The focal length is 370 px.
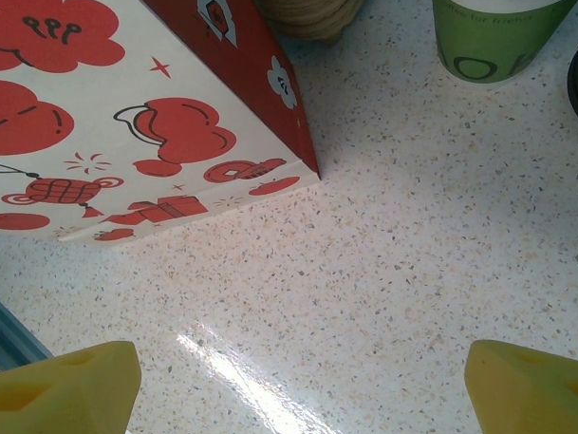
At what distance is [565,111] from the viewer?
245 mm

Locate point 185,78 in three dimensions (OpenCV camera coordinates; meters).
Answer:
(-0.040, -0.053, 0.143)

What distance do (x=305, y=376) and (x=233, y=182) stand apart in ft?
0.49

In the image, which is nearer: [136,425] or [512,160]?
[512,160]

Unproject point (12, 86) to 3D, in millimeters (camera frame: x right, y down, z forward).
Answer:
(-96, -45, 130)

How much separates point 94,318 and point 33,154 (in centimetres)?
21.3

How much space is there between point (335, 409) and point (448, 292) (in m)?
0.11

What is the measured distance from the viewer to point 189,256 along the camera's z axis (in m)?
0.32

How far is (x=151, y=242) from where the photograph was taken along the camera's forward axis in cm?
33.2

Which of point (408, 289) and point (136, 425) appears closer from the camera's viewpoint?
point (408, 289)

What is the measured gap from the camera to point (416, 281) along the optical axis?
0.839ft

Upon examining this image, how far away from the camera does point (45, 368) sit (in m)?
0.07

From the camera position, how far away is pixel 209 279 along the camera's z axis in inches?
12.10

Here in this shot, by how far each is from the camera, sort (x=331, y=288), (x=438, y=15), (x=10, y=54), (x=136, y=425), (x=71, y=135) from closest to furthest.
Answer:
(x=10, y=54), (x=71, y=135), (x=438, y=15), (x=331, y=288), (x=136, y=425)

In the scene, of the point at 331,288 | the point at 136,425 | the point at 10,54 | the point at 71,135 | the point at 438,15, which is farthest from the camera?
the point at 136,425

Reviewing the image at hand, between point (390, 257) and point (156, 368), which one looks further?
point (156, 368)

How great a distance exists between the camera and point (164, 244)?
1.075 ft

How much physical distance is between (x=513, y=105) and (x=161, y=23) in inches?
9.52

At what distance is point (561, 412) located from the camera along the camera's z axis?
6.0cm

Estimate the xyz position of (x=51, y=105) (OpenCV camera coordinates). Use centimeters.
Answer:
(-9.1, -4.3, 14.4)

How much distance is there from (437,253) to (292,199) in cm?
11.5

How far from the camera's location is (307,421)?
26.2 cm

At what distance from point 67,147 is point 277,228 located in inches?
6.30
